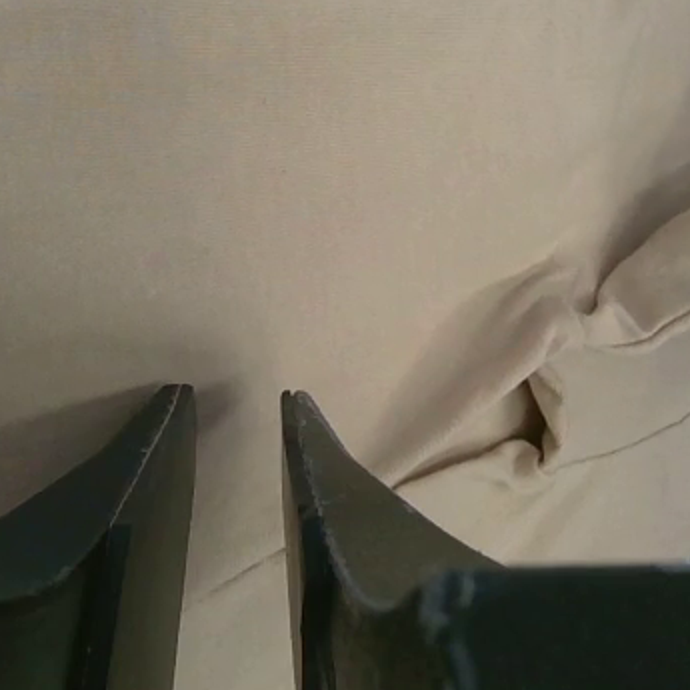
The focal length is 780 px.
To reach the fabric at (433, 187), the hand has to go right.
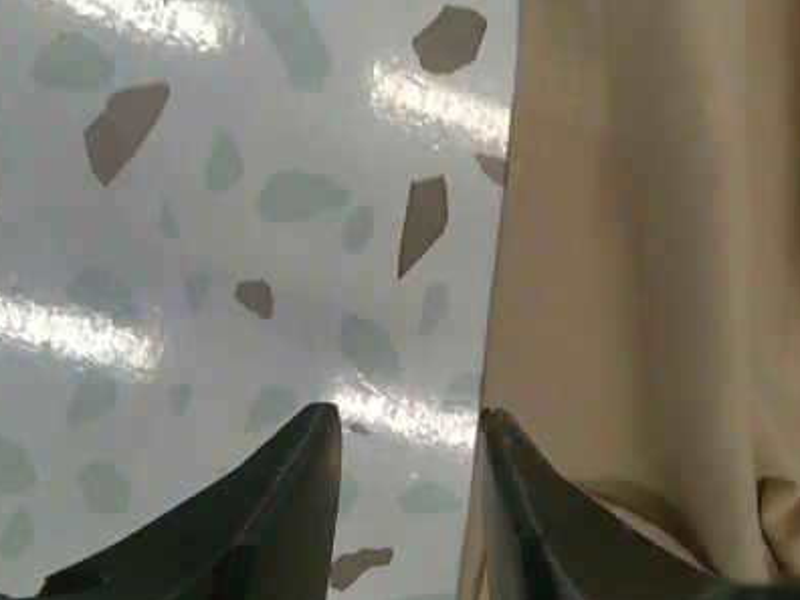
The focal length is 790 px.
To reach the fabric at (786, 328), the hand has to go right.
